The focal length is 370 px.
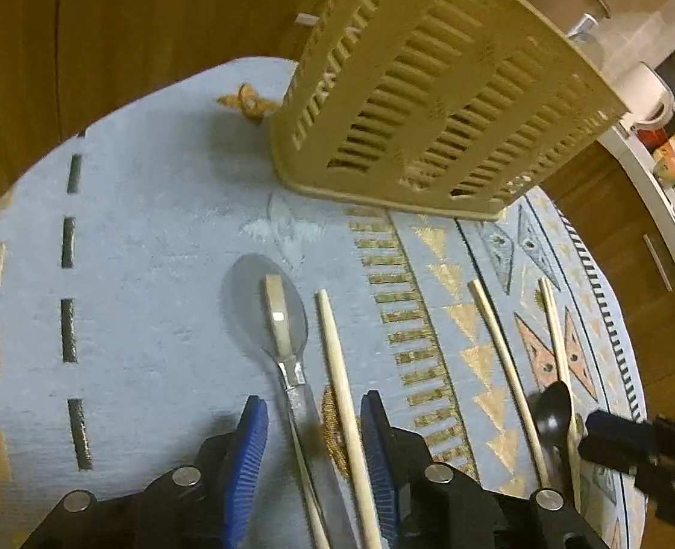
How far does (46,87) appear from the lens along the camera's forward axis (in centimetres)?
24.6

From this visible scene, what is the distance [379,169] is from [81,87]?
31.4 cm

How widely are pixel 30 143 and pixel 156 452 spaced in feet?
1.29

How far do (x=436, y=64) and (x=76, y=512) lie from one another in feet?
0.59

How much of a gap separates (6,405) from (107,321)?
55 mm

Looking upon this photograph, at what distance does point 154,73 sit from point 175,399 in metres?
0.33

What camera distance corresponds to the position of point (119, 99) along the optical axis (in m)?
0.30

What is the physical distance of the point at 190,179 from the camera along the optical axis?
170 mm

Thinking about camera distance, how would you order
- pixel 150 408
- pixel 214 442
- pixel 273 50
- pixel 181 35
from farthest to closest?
pixel 273 50
pixel 181 35
pixel 150 408
pixel 214 442

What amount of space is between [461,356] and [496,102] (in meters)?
0.13

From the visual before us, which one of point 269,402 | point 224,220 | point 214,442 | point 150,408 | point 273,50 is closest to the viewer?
point 214,442

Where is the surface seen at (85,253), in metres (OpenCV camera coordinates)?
(-0.104, -0.011, 0.130)

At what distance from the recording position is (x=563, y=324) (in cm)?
26.3

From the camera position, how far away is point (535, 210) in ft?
1.06

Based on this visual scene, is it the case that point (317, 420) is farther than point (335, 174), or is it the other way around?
point (335, 174)

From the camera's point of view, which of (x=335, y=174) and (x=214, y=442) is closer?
(x=214, y=442)

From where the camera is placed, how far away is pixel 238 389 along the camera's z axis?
13.4 centimetres

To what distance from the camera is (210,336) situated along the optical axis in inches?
5.46

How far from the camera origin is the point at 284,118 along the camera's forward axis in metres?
0.19

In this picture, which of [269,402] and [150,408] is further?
[269,402]

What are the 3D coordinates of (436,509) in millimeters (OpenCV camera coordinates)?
(22, 48, 64)

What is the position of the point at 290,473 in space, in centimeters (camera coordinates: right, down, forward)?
(-1.7, 7.5, 12.6)

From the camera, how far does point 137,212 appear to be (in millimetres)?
149
